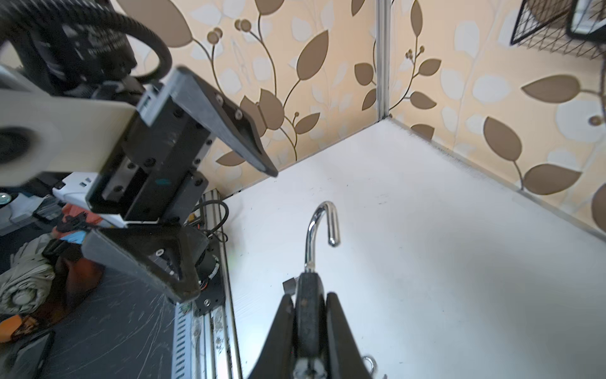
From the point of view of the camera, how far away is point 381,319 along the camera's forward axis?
0.396m

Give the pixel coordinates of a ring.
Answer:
[369,360]

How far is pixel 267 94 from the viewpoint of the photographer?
0.686 metres

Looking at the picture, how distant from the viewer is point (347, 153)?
755 millimetres

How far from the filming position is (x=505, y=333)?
344 millimetres

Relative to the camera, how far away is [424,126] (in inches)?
28.89

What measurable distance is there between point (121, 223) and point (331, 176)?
57.0cm

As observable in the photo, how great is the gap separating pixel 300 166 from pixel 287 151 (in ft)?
0.331

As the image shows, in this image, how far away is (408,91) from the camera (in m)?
0.740

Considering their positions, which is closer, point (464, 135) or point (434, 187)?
point (434, 187)

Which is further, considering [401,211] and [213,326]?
[401,211]

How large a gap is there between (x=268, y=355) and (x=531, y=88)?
63.6cm

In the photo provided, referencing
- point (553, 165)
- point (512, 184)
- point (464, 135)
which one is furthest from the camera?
point (464, 135)

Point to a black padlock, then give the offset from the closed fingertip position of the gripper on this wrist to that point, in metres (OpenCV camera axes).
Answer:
(306, 304), offset (0.000, -0.008, -0.015)

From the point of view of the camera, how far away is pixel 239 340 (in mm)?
425

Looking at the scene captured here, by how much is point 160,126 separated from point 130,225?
8.3 centimetres

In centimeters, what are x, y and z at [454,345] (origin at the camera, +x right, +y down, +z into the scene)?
(23.4, 24.9, 34.8)

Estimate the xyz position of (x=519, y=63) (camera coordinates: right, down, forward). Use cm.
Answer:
(42.7, -23.3, 43.4)

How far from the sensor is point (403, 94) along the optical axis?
2.510 feet
